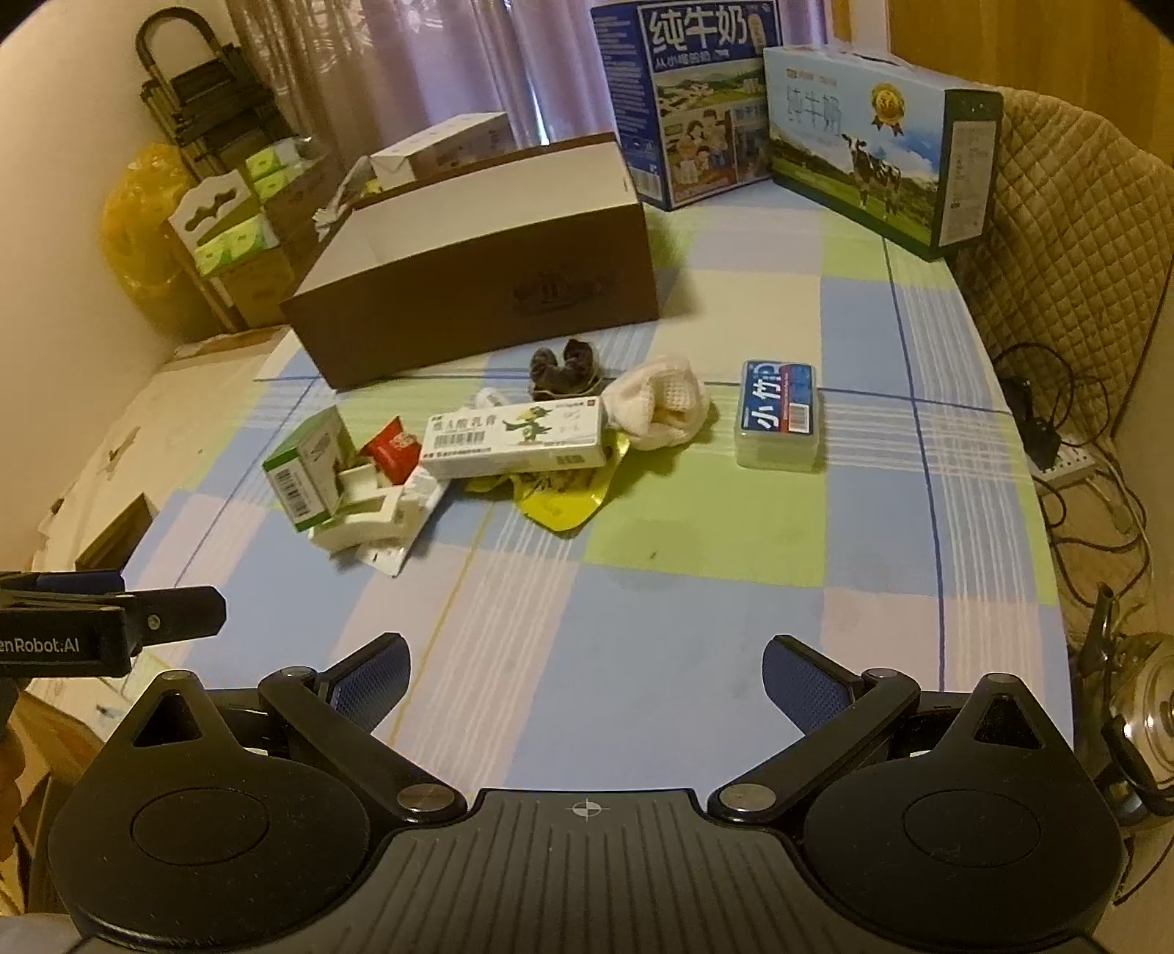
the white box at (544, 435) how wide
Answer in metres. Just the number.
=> 0.045
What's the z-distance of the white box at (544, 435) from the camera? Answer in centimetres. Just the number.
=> 34.3
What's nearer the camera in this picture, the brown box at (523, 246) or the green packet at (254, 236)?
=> brown box
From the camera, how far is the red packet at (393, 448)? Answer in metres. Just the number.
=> 0.404
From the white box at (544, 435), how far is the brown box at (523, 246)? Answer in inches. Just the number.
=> 7.0
